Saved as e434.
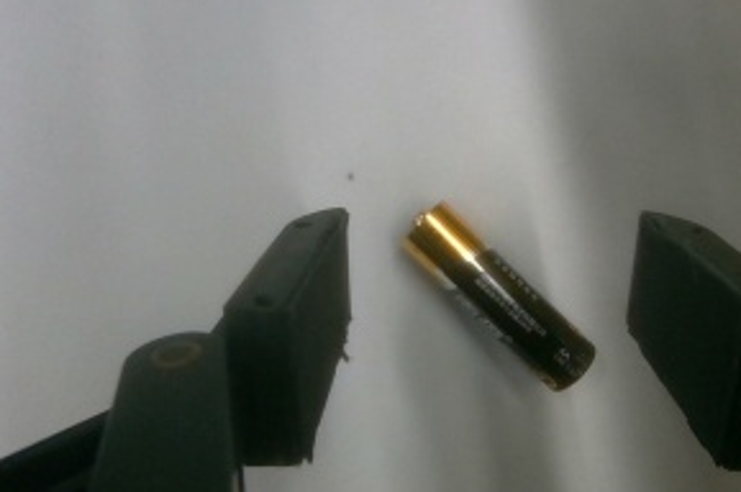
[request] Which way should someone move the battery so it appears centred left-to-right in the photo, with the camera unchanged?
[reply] Left
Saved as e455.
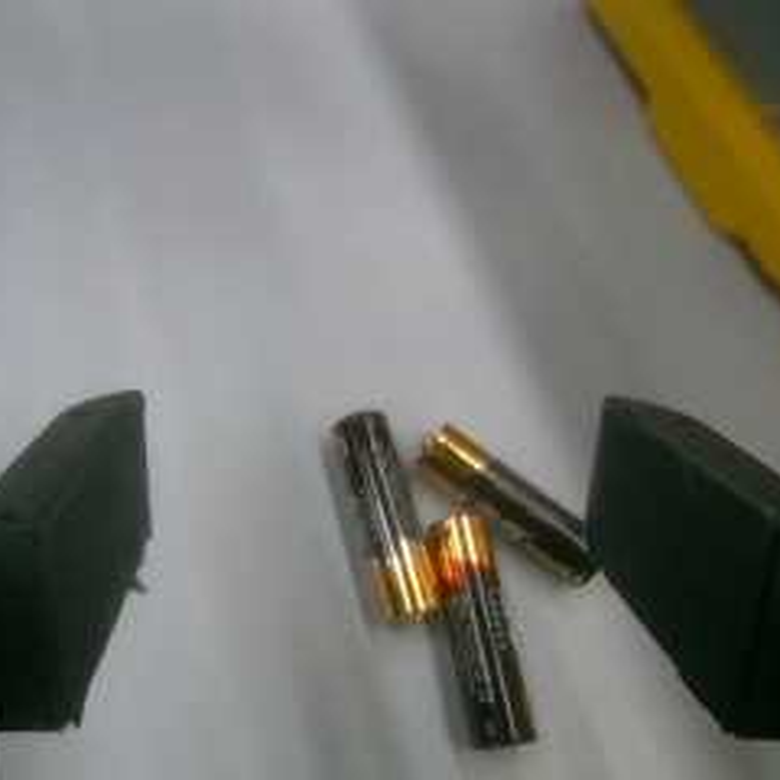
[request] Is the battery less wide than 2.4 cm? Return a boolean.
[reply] True
